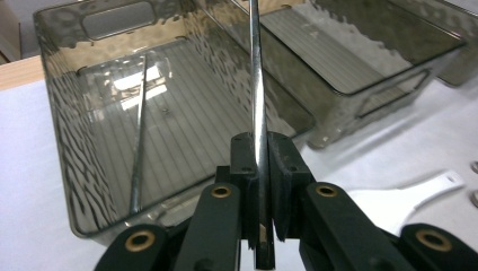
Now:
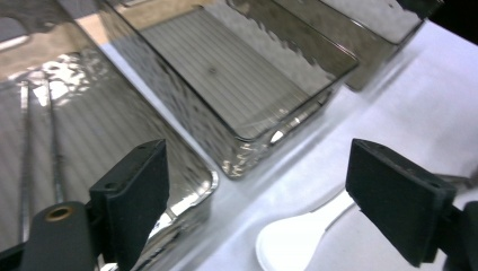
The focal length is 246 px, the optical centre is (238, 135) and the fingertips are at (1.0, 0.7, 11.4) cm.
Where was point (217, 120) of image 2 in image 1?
[313, 77]
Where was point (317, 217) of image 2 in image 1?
[406, 194]
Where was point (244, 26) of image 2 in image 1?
[330, 21]
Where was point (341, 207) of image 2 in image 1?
[434, 190]
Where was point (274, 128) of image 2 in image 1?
[370, 90]
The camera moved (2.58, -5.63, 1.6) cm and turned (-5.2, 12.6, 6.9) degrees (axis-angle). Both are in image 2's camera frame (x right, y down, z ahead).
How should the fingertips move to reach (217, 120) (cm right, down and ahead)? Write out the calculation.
Match in image 1: (313, 77)
Lens distortion: small
Without the rotation = (313, 77) rotated by (5.2, -12.6, -6.9) degrees = (249, 50)
Shift in y = 50 − 120 = -70 px
Pixels from centre = 50 − 135 = -85 px
Depth = (focal length × move down − pixels from centre × move ahead) ÷ shift = (246 × (-5.63) − (-85) × 1.6) ÷ (-70) = (-1384.98 − (-136)) ÷ (-70) = -1248.98 ÷ (-70) = 17.8 cm
Right of the camera = (x − centre x) × depth ÷ focal length = (217 − 238) × 17.8 ÷ 246 = -1.5 cm
Down from the camera = (y − centre y) × depth ÷ focal length = (120 − 135) × 17.8 ÷ 246 = -1.1 cm
Offset = (right, down, depth) − fingertips = (-1.5, -1.1, 17.8) − (1.0, 0.7, 11.4) = (-2.5, -1.8, 6.4) cm
Would closing now pinch that exact spot? no
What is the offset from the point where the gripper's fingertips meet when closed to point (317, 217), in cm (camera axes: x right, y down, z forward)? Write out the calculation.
Match in image 1: (406, 194)
Lens distortion: small
Without the rotation = (406, 194) rotated by (5.2, -12.6, -6.9) degrees = (338, 151)
Shift in y = 151 − 217 = -66 px
Pixels from centre = 151 − 135 = 16 px
Depth = (focal length × move down − pixels from centre × move ahead) ÷ shift = (246 × (-5.63) − 16 × 1.6) ÷ (-66) = (-1384.98 − 25.6) ÷ (-66) = -1410.58 ÷ (-66) = 21.4 cm
Right of the camera = (x − centre x) × depth ÷ focal length = (317 − 238) × 21.4 ÷ 246 = 6.9 cm
Down from the camera = (y − centre y) × depth ÷ focal length = (217 − 135) × 21.4 ÷ 246 = 7.1 cm
Offset = (right, down, depth) − fingertips = (6.9, 7.1, 21.4) − (1.0, 0.7, 11.4) = (5.9, 6.4, 10.0) cm
Would closing now pinch that exact spot? no
